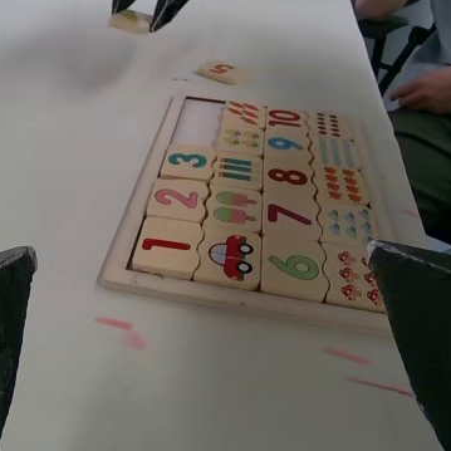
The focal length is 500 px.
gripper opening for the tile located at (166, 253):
2.7 centimeters
